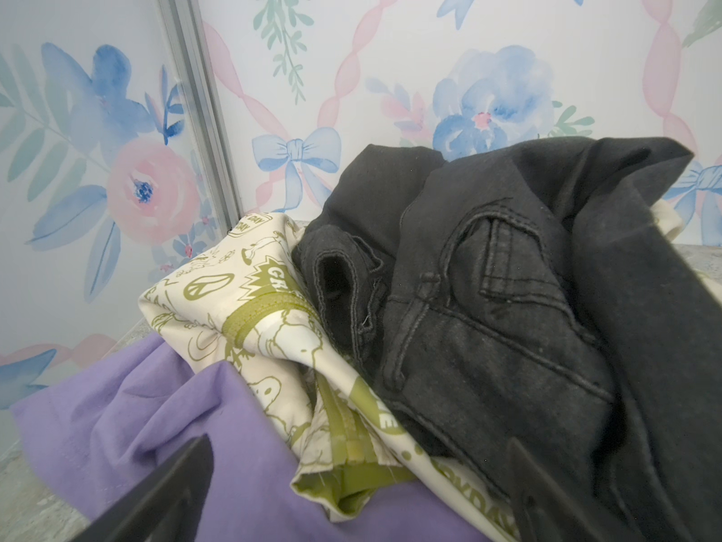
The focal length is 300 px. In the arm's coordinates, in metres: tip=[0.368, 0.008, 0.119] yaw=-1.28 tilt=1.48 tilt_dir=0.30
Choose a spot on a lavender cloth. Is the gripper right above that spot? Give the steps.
Lavender cloth: pixel (103, 426)
Where the gripper would land: (358, 538)
Offset right in the picture ≈ -0.148 m
Offset up in the picture ≈ 0.055 m
Picture right, in the arm's axes = (cos(yaw), sin(yaw)) = (cos(-1.28), sin(-1.28)) = (0.287, -0.958)
Picture up, in the arm's axes = (-sin(yaw), cos(yaw)) = (0.958, 0.287)
Move = offset right · picture right + offset up · picture up = -0.148 · (0.287, -0.958) + 0.055 · (0.958, 0.287) = (0.010, 0.158) m
Goal = tip + move = (0.368, 0.008) + (0.010, 0.158) = (0.378, 0.166) m
Length of the move = √(0.010² + 0.158²) = 0.158 m
Lined up (within 0.02 m)? 0.158 ≥ 0.02, so no
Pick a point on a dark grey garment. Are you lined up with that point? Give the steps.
Dark grey garment: pixel (554, 337)
Where the gripper would land: (358, 538)
Offset right in the picture ≈ 0.072 m
Offset up in the picture ≈ 0.027 m
Picture right, in the arm's axes = (cos(yaw), sin(yaw)) = (cos(-1.28), sin(-1.28)) = (0.287, -0.958)
Picture up, in the arm's axes = (-sin(yaw), cos(yaw)) = (0.958, 0.287)
Move = offset right · picture right + offset up · picture up = 0.072 · (0.287, -0.958) + 0.027 · (0.958, 0.287) = (0.047, -0.061) m
Goal = tip + move = (0.368, 0.008) + (0.047, -0.061) = (0.415, -0.053) m
Length of the move = √(0.047² + (-0.061)²) = 0.077 m
Lined up (within 0.02 m)? 0.077 ≥ 0.02, so no
